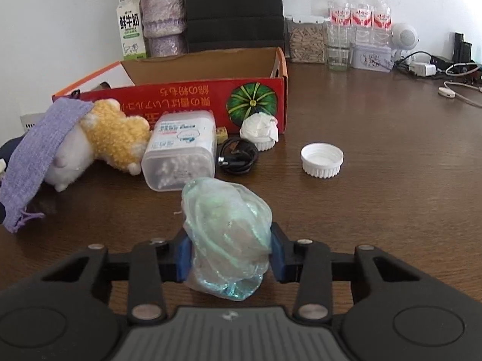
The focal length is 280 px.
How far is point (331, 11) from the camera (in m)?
0.660
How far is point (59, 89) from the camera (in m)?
1.008
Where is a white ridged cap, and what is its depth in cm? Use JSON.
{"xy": [322, 159], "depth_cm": 26.3}
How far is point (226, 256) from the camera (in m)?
0.116
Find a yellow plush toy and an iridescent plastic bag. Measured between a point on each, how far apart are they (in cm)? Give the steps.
Yellow plush toy: at (117, 138), depth ≈ 26.8 cm
Iridescent plastic bag: at (227, 220), depth ≈ 12.1 cm
Gap across the image ≈ 12.3 cm
Depth gap = 26.8 - 12.1 = 14.7 cm
Straight-line distance = √(gap across the image² + depth gap²) = √(12.3² + 14.7²) = 19.2 cm
